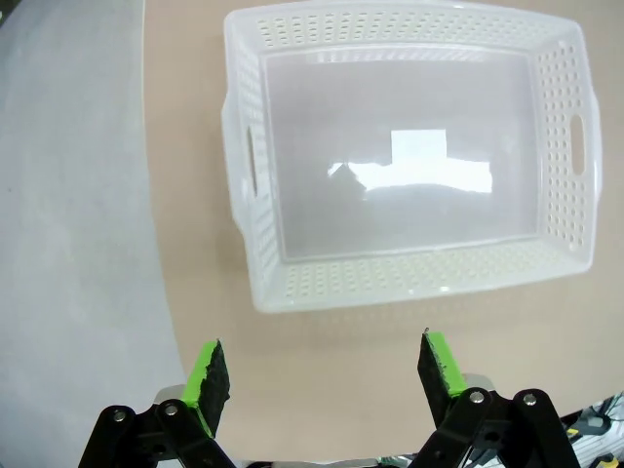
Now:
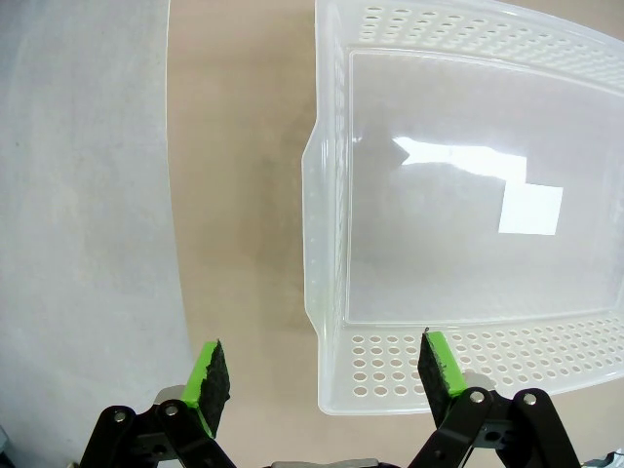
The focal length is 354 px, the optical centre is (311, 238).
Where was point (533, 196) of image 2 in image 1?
[421, 140]
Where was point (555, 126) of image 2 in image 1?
[429, 83]
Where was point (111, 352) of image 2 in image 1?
[111, 386]
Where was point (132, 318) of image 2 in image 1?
[128, 350]
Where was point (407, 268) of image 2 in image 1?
[327, 209]
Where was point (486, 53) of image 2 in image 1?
[360, 40]
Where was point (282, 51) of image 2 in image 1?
[219, 63]
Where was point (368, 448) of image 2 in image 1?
[332, 394]
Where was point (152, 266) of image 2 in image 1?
[144, 297]
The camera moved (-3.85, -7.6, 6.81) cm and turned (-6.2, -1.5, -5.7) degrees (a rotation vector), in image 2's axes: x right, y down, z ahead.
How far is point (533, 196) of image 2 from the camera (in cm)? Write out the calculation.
Same point in image 1: (421, 140)
Lens distortion: too large to triangulate
Depth ~ 20.5 cm
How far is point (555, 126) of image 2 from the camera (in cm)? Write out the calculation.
Same point in image 1: (429, 83)
Lens distortion: too large to triangulate
Depth ~ 18.7 cm
